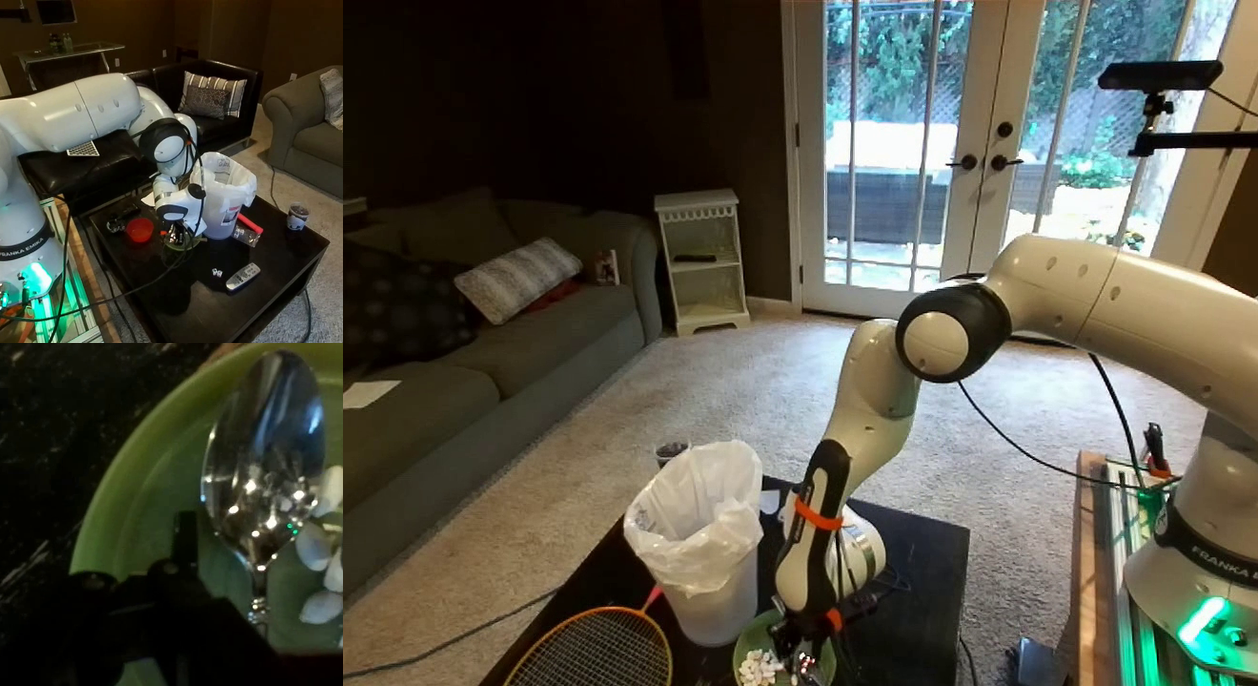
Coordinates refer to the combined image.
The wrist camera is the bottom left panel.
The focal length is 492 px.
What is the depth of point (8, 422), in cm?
15.7
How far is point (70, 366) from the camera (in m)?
0.159
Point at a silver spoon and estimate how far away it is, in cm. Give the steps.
Position in the image: (266, 446)
Edges: (200, 482), (318, 499)
Size in pixels = sqrt((318 - 200)**2 + (499 - 482)**2) = 119 px
Real size ~ 3.9 cm
Distance = focal length * real size / size in pixels = 492 * 3.9 / 119 = 16.1 cm
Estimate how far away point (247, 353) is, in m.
0.153
